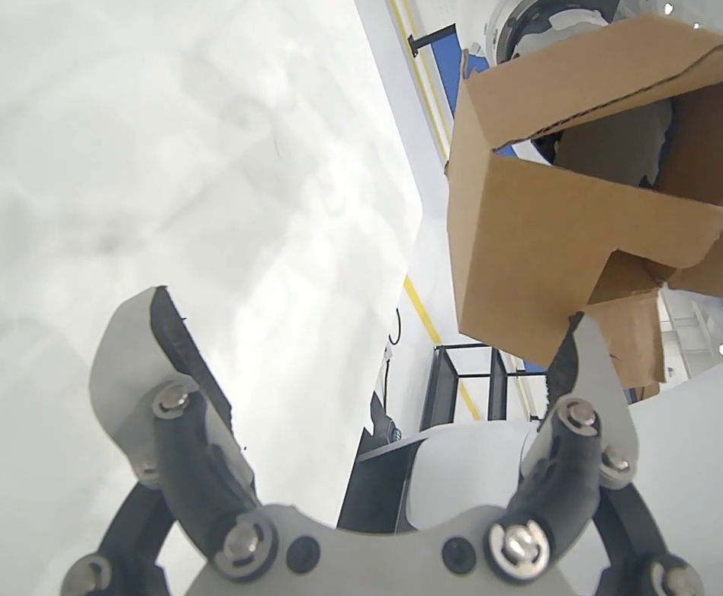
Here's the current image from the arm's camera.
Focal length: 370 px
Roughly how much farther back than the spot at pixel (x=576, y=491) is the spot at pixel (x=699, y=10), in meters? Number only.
3.860
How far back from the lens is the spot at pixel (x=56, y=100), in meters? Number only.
0.191
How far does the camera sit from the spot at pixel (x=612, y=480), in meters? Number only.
0.073
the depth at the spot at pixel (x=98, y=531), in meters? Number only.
0.188
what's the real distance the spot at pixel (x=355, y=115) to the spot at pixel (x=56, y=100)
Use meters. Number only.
0.377
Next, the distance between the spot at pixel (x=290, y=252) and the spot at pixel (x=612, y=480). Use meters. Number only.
0.319
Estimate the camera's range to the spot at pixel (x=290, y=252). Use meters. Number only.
0.355
